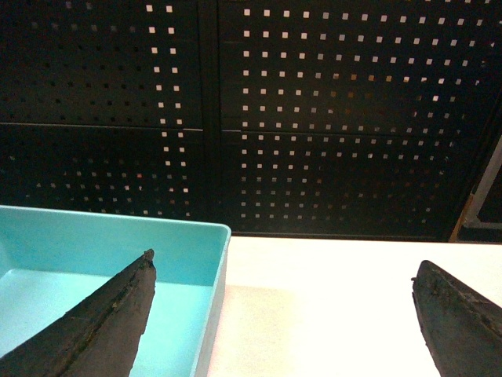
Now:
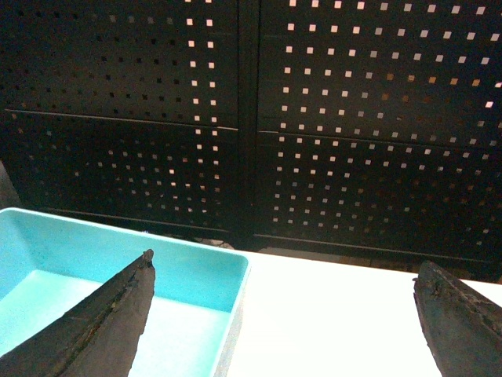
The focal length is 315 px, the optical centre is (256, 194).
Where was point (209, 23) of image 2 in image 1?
[171, 31]
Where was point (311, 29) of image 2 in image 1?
[265, 35]
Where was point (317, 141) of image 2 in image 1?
[277, 137]
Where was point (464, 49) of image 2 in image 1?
[394, 51]
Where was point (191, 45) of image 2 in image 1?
[154, 51]
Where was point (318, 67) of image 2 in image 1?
[273, 69]
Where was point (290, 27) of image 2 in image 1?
[246, 34]
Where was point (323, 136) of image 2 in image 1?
[282, 132]
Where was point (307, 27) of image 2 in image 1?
[261, 33]
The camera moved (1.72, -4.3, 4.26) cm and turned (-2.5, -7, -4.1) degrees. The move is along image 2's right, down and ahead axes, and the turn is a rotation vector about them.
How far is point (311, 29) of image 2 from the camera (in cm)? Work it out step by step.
Same point in image 1: (265, 35)
Lens distortion: small
With the camera's turn undone = (265, 35) rotated by (2.5, 7, 4.1) degrees = (317, 18)
Disparity in y = 18 - 29 = -11 px
Pixels from centre = 18 - 194 = -176 px
Depth = (focal length × move down - pixels from centre × move ahead) / disparity = (315 × (-4.3) - (-176) × 4.26) / (-11) = (-1354.5 - (-749.76)) / (-11) = -604.74 / (-11) = 55.0 cm
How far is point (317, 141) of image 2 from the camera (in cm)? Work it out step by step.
Same point in image 1: (277, 137)
Lens distortion: small
With the camera's turn undone = (277, 137) rotated by (2.5, 7, 4.1) degrees = (321, 125)
Disparity in y = 125 - 141 = -16 px
Pixels from centre = 125 - 194 = -69 px
Depth = (focal length × move down - pixels from centre × move ahead) / disparity = (315 × (-4.3) - (-69) × 4.26) / (-16) = (-1354.5 - (-293.94)) / (-16) = -1060.56 / (-16) = 66.3 cm
